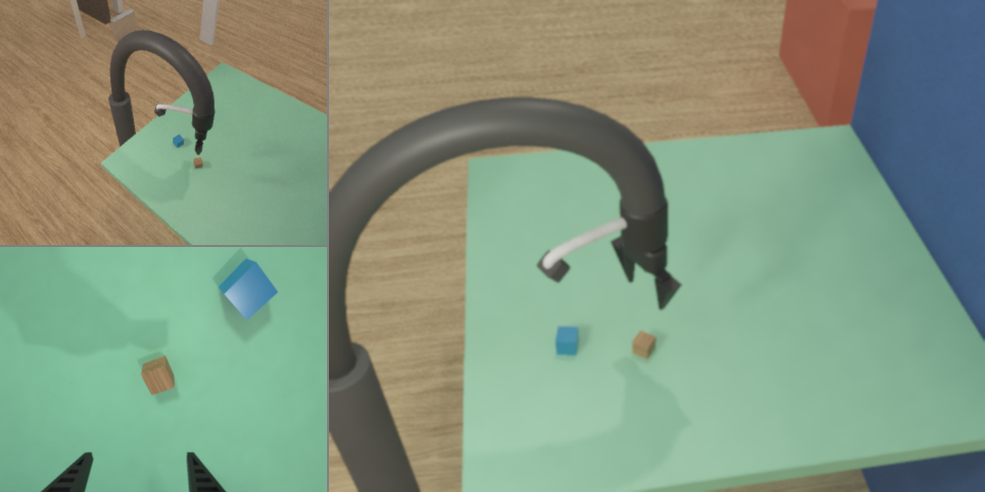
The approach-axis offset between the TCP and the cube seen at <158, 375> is 0.10 meters.
